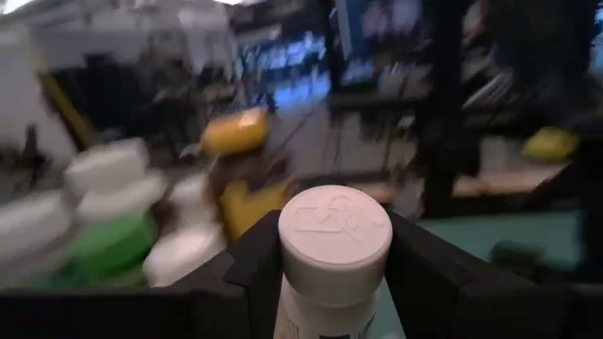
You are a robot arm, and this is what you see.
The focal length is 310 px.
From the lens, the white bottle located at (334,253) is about eight centimetres away.
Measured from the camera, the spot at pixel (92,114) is three hundred ninety-six centimetres away.
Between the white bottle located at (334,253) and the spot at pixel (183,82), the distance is four hundred seventy-three centimetres.
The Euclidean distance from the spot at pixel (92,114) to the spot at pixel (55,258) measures four hundred sixty-six centimetres.
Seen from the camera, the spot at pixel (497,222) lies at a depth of forty-nine centimetres.
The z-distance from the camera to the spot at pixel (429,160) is fifty-one centimetres.
